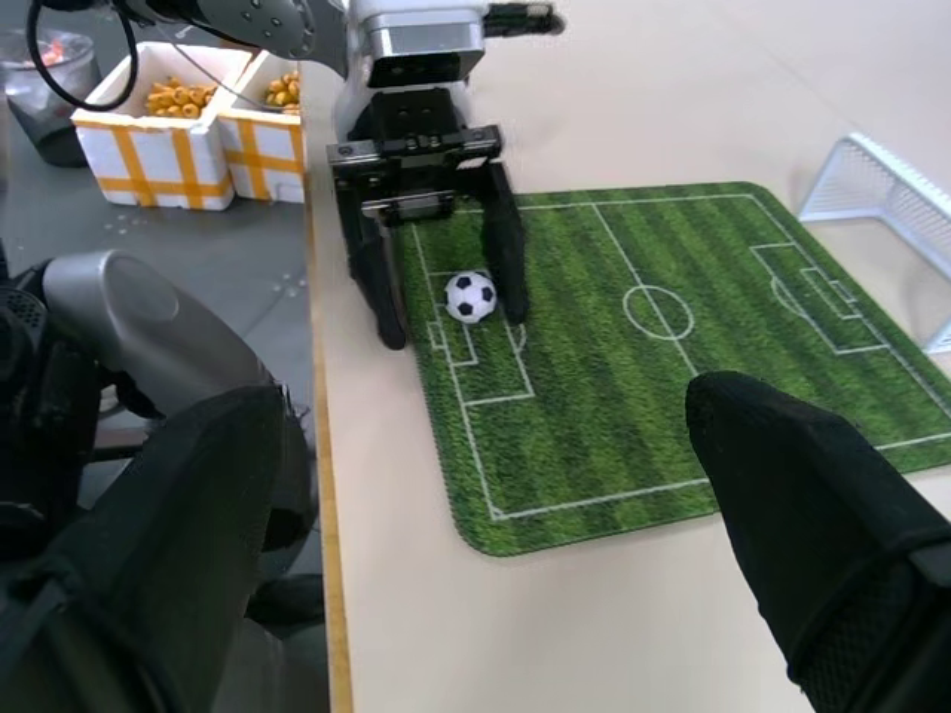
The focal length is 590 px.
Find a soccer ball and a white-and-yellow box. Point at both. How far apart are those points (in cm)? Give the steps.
Soccer ball: pixel (470, 290), depth ≈ 26.0 cm
White-and-yellow box: pixel (146, 159), depth ≈ 149.5 cm
Offset across the image ≈ 94.6 cm
Depth offset = 149.5 - 26.0 = 123.5 cm
Distance = √(offset across the image² + depth offset²) = √(94.6² + 123.5²) = 155.6 cm
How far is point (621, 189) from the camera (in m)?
0.37
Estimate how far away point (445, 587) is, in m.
0.20
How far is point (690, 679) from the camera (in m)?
0.18
